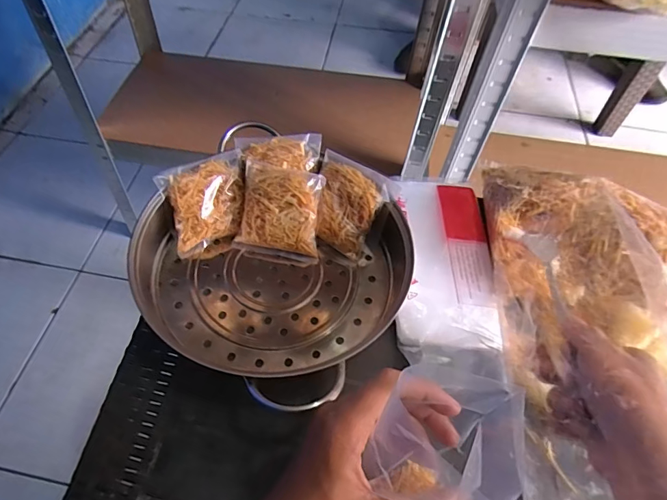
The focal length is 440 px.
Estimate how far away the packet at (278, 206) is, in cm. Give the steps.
Endpoints: (303, 171), (288, 262)
Physical span ≈ 9.8 cm
Span in the image = √((303 - 288)² + (262 - 171)²) = 92 px
Distance = focal length × physical span / span in the image = 440 × 9.8 / 92 = 46.9 cm
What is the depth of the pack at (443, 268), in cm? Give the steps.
Endpoints: (437, 184), (451, 366)
Physical span ≈ 18.9 cm
Span in the image = √((451 - 437)² + (366 - 184)²) = 183 px
Distance = focal length × physical span / span in the image = 440 × 18.9 / 183 = 45.4 cm
